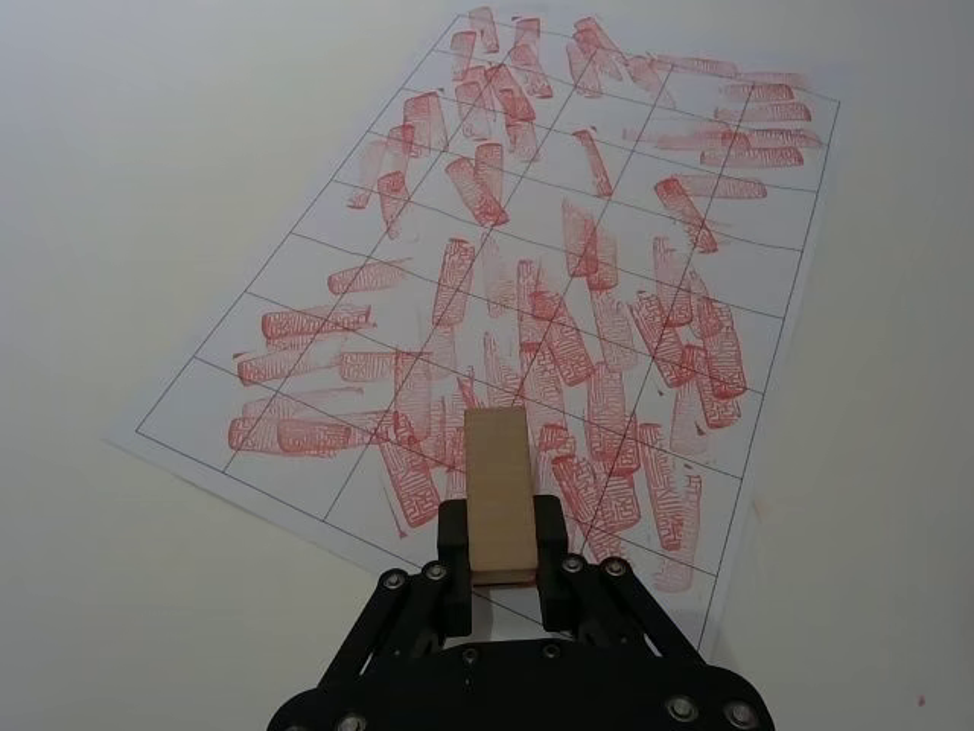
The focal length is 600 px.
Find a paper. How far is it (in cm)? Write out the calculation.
Position in the image: (563, 229)
Edges: (273, 241), (775, 367)
Apparent size = sqrt((775 - 273)**2 + (367 - 241)**2) = 518 px
True size ~ 18.5 cm
Depth = focal length * true size / apparent size = 600 * 18.5 / 518 = 21.4 cm
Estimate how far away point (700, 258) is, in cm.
21.4
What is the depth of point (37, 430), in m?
0.200
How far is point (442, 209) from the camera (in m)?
0.229
